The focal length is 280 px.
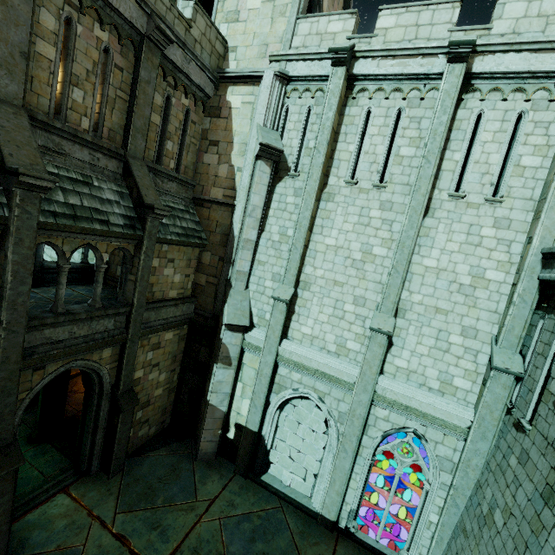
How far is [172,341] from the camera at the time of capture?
11000 mm

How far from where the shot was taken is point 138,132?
28.6ft

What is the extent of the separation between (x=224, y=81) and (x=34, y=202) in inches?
348

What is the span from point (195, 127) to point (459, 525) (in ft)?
51.5

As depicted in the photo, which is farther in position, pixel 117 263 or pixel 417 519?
pixel 117 263

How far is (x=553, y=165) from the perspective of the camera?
732 cm

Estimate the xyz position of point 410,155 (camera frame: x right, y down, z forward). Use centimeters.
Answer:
(424, -388, 884)

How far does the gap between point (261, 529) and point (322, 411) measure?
4027mm

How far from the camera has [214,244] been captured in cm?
1162

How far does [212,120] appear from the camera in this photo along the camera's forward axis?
11492 millimetres

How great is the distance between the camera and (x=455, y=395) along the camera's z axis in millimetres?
8164

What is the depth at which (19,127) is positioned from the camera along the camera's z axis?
5891 millimetres

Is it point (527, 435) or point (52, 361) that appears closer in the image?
point (527, 435)

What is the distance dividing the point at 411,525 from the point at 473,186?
1067cm

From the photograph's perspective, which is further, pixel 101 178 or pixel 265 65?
pixel 265 65

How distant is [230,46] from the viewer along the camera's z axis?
11.1 m

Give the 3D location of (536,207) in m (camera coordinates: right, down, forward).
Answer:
(7.12, -1.92, 7.64)

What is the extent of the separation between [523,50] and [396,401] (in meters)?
10.4

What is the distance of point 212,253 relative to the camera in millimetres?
11680

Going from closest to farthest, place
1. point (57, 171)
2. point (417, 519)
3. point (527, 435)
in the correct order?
point (527, 435), point (57, 171), point (417, 519)

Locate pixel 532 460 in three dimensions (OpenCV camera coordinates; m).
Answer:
(5.41, 3.88, 5.89)

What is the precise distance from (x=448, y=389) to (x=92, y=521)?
36.4 feet

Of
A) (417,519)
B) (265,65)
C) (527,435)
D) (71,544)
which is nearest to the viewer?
(527,435)
